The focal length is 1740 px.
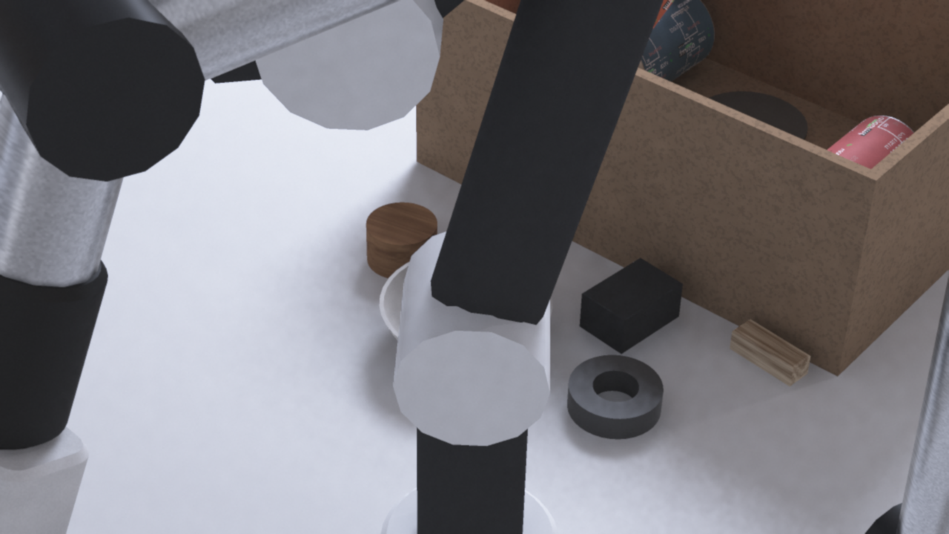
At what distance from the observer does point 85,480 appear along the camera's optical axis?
1140mm

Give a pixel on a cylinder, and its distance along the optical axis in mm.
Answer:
[397, 235], 1298 mm

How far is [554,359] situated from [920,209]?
278mm

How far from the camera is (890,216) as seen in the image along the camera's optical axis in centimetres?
117.7

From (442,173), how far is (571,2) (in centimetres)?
62.5

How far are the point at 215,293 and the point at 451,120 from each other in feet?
0.776

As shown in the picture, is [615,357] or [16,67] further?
[615,357]

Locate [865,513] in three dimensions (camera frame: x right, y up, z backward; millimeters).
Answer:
(253, -160, -1129)

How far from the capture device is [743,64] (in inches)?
60.57

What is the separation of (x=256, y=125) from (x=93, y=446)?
0.394m

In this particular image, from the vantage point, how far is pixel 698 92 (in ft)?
4.980

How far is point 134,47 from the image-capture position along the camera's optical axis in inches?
19.72

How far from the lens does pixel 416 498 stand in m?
1.084

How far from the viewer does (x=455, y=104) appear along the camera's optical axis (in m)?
1.366

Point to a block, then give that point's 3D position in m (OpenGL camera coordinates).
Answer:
(769, 352), at (0.208, -0.060, -1.224)

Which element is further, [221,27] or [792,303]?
[792,303]

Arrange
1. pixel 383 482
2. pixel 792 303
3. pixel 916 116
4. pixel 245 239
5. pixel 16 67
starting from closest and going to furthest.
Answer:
pixel 16 67 < pixel 383 482 < pixel 792 303 < pixel 245 239 < pixel 916 116

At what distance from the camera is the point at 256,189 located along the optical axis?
139.8 centimetres

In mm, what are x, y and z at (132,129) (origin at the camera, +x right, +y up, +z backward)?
(-101, 41, -516)
